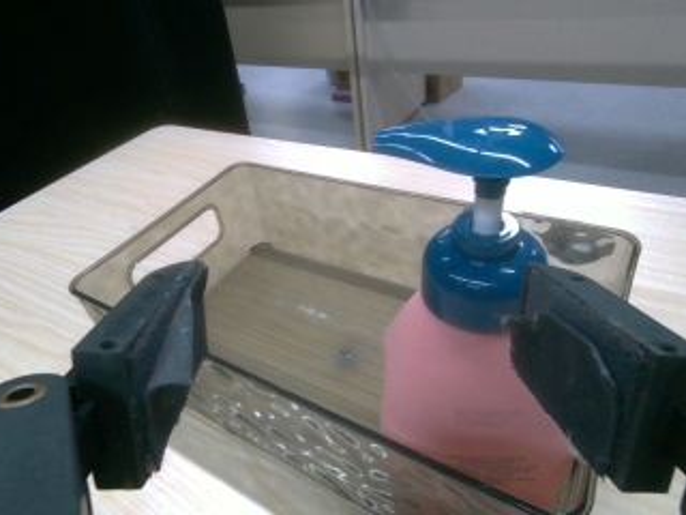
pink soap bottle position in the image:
(474, 395)
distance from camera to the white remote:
Not in this picture.
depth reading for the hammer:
No hammer in this image.
